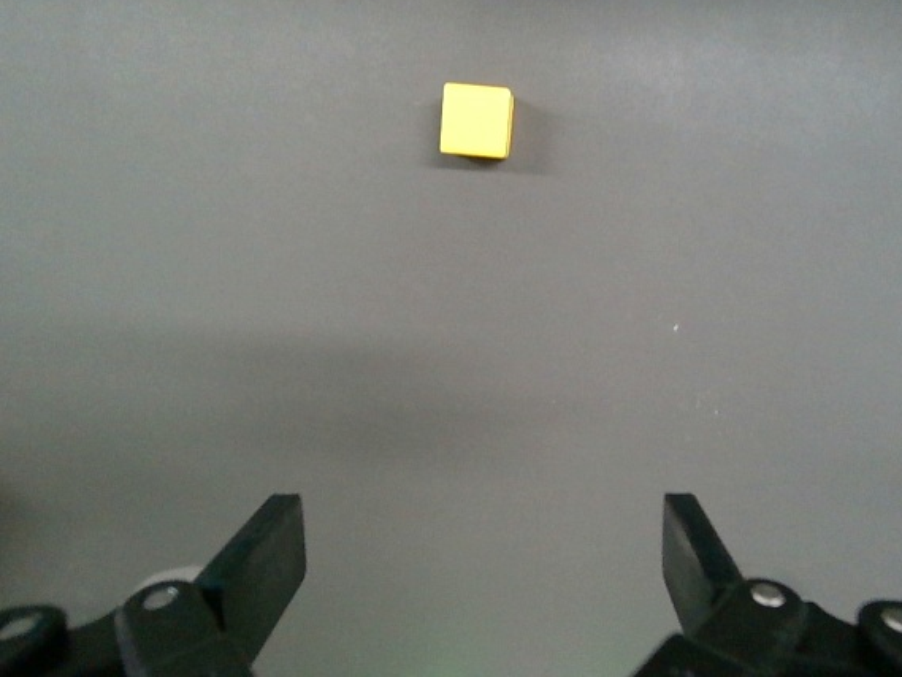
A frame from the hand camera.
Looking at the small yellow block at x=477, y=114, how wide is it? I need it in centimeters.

5.1 centimeters

